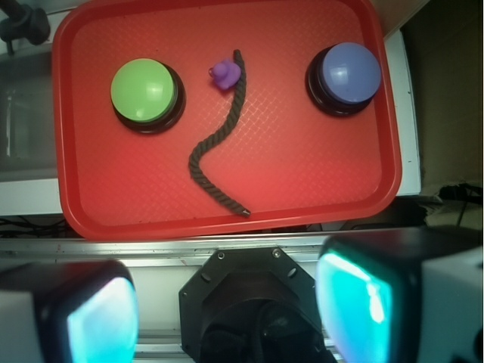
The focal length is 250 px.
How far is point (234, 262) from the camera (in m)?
0.27
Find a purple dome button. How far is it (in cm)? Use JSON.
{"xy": [345, 73], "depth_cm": 27.3}
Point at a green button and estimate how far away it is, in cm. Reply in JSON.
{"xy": [144, 88], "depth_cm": 26.4}
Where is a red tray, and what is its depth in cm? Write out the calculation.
Location: (318, 190)
Edges: (55, 124), (393, 105)
Apparent size = sqrt((393 - 55)^2 + (124 - 105)^2) = 339 px
Actual size ≈ 41.1 cm
Distance from the camera = focal length * actual size / apparent size = 250 * 41.1 / 339 = 30.3 cm
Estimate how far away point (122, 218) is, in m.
0.29
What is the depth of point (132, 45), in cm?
30.2
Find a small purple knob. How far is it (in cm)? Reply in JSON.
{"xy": [226, 73], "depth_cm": 27.6}
